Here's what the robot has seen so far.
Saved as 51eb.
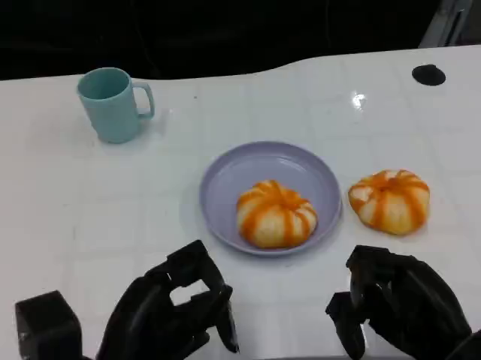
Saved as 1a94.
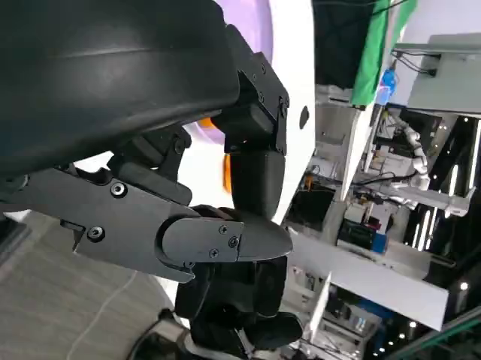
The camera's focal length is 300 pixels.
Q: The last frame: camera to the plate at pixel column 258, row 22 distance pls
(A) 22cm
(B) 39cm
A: B
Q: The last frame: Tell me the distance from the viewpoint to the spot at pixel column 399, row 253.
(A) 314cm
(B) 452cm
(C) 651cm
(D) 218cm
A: B
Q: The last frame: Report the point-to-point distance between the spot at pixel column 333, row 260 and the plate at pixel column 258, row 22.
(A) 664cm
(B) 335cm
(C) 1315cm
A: B
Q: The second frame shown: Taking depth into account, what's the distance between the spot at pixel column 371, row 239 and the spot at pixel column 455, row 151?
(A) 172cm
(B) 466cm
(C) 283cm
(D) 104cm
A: A
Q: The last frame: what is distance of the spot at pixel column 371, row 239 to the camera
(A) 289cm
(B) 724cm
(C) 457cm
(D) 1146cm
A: C
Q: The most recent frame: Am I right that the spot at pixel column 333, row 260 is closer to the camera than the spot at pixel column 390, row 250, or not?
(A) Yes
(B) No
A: A
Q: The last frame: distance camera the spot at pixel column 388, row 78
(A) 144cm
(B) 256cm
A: A
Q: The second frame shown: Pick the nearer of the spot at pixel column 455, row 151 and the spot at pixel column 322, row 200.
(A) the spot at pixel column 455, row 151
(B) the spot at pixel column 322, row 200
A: B
